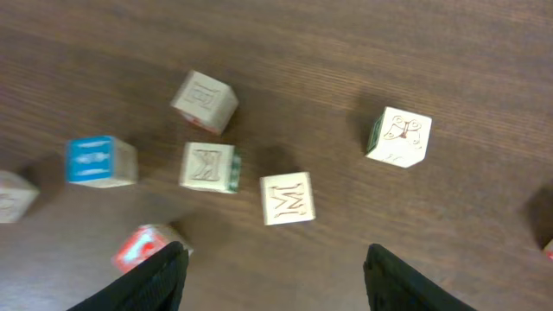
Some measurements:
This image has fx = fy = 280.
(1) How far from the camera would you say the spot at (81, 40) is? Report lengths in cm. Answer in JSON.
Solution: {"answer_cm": 25.2}
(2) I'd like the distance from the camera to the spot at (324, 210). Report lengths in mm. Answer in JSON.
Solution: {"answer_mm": 205}
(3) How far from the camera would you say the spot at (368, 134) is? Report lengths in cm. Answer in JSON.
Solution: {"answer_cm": 21.6}
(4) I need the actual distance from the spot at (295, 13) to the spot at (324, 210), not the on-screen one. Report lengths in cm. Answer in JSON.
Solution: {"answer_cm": 17.2}
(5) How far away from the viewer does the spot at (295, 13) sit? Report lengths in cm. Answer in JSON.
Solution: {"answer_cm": 24.6}
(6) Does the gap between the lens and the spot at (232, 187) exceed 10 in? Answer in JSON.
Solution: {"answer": false}
